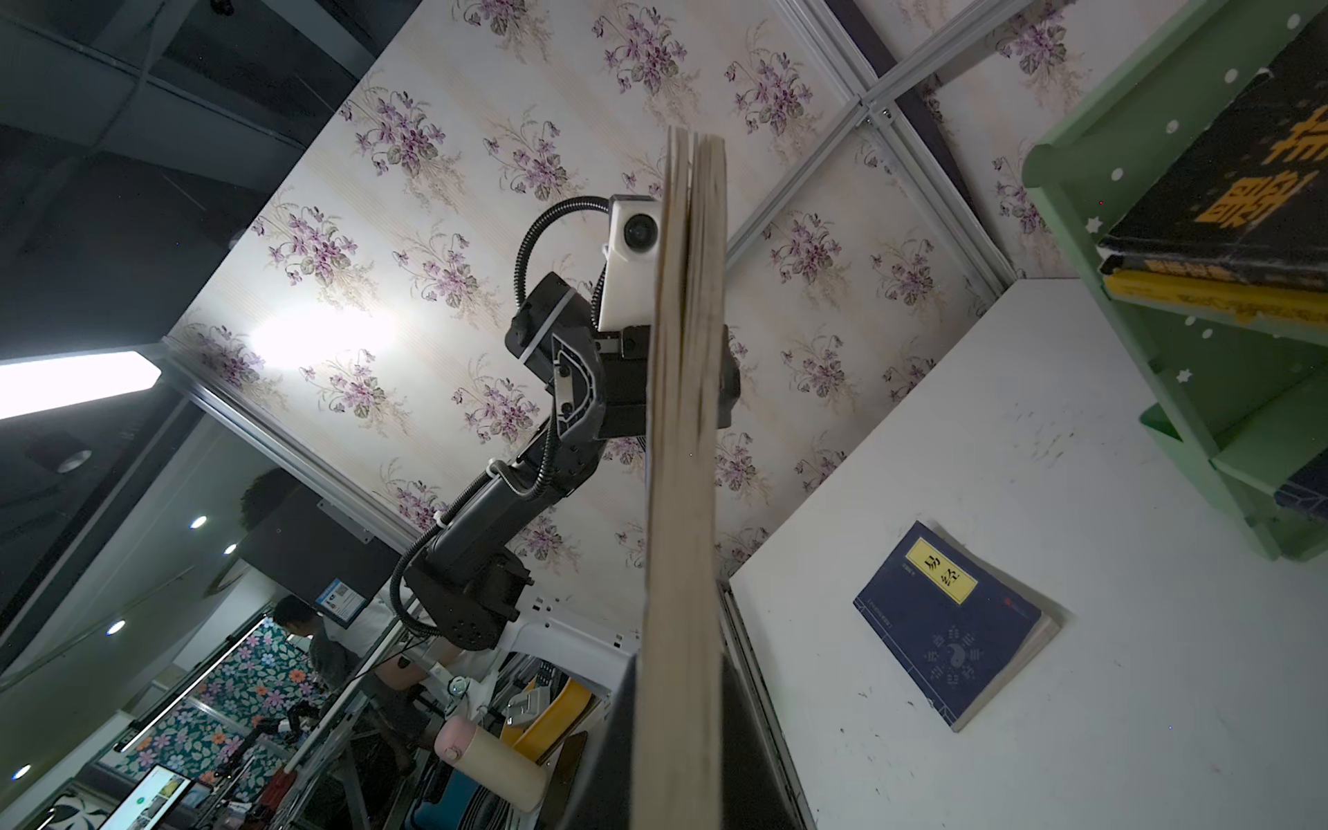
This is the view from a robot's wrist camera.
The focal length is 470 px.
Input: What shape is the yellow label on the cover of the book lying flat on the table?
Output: Rectangular
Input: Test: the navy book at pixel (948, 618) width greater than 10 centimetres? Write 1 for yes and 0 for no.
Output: 1
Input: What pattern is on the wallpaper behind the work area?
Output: Purple flowers on a pale background
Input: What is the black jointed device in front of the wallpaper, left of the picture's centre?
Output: A robot arm
